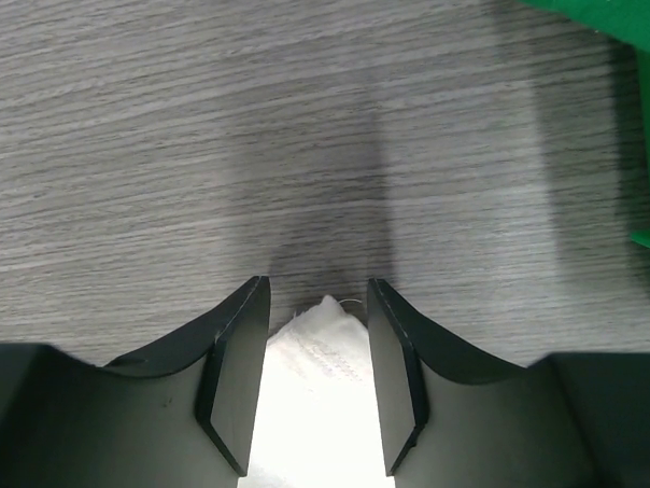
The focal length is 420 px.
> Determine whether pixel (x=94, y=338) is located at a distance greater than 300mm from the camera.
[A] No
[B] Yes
A
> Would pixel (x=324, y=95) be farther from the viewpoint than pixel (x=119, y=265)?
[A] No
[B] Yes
A
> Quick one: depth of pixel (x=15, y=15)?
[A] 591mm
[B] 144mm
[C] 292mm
B
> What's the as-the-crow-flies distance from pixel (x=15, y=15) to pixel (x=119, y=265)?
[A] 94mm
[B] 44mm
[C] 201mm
A
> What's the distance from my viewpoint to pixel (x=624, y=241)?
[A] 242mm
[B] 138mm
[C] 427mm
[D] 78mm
B
